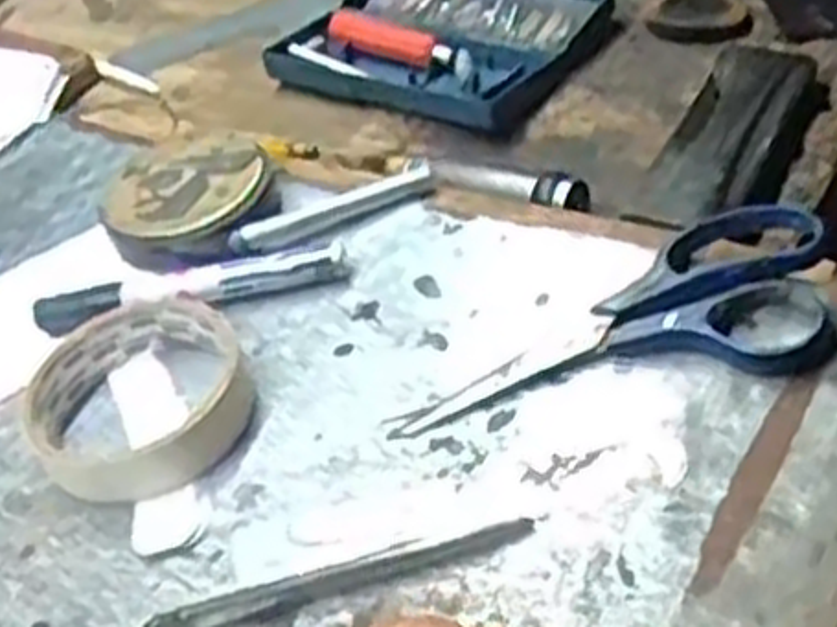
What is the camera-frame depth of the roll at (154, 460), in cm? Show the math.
Edges: (22, 398), (256, 398)
Actual span parallel to the image plane: about 9.1 cm
Span in pixels = 256 - 22 = 234 px
Focal length: about 1290 px
Depth = focal length * actual span / span in pixels = 1290 * 9.1 / 234 = 50.2 cm
